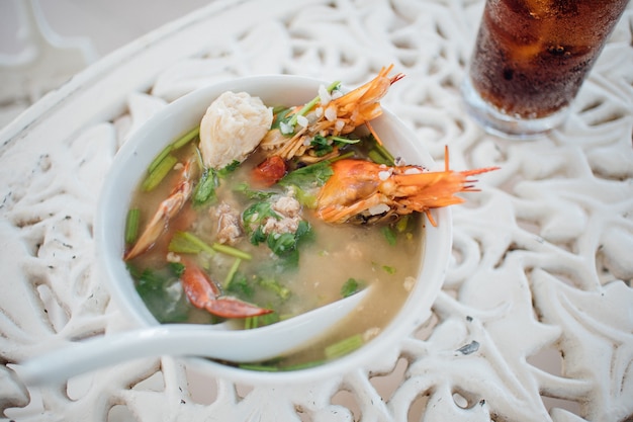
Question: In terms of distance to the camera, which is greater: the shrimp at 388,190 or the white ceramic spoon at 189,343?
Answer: shrimp

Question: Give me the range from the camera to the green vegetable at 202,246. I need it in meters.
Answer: 0.402

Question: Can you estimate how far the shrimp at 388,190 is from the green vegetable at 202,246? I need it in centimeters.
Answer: 9.2

